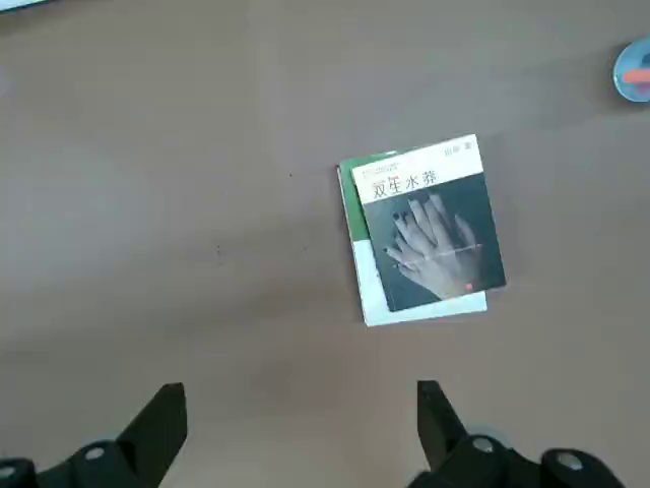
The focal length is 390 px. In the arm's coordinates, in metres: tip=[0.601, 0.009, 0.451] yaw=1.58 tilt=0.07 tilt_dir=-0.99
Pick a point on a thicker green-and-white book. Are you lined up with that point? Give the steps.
Thicker green-and-white book: pixel (359, 245)
Spot straight below the gripper: (339, 236)
Error right in the picture ≈ 0.030 m
Error up in the picture ≈ -0.008 m
Picture right, in the arm's axes = (cos(yaw), sin(yaw)) = (cos(1.58), sin(1.58)) = (-0.009, 1.000)
Picture up, in the arm's axes = (-sin(yaw), cos(yaw)) = (-1.000, -0.009)
Move = error right · picture right + error up · picture up = 0.030 · (-0.009, 1.000) + (-0.008) · (-1.000, -0.009) = (0.008, 0.030) m
Goal = tip + move = (0.601, 0.009) + (0.008, 0.030) = (0.609, 0.039) m
Length of the move = √(0.008² + 0.030²) = 0.031 m
Lined up (within 0.02 m)? 0.031 ≥ 0.02, so no
